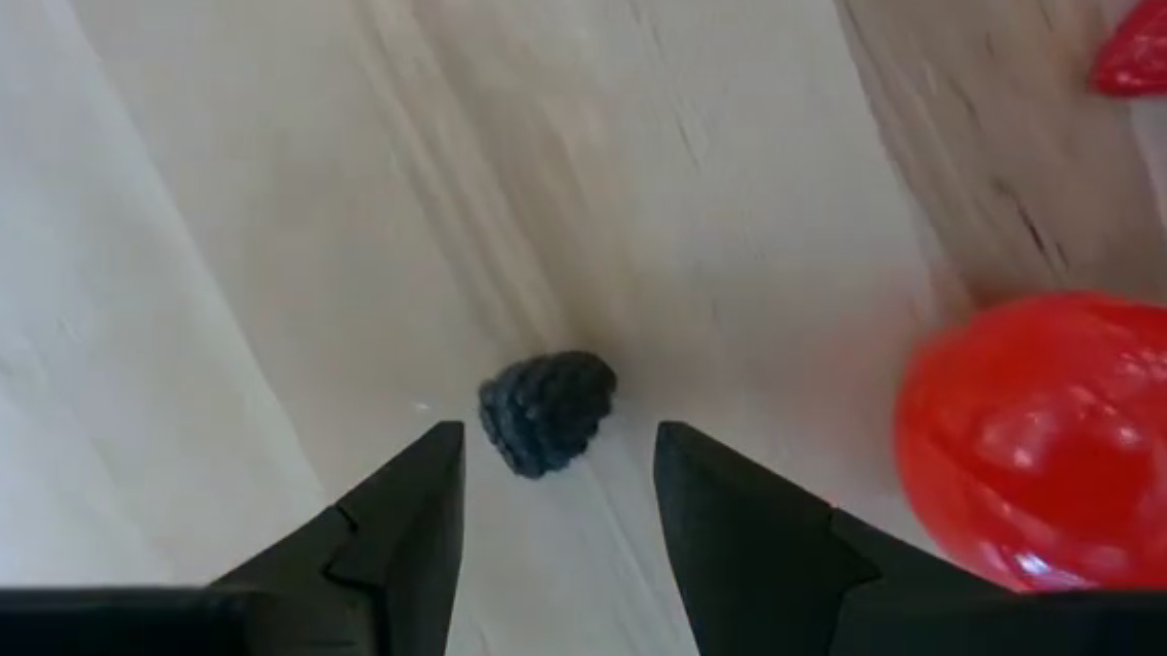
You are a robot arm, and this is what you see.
- Suppose the red tomato-like ball gets flicked horizontally so it leaves the picture as soon as possible. Does it go right or left?
- Right.
- Which vertical rule-of-thirds line is the red tomato-like ball farther from: right or left?
- Left.
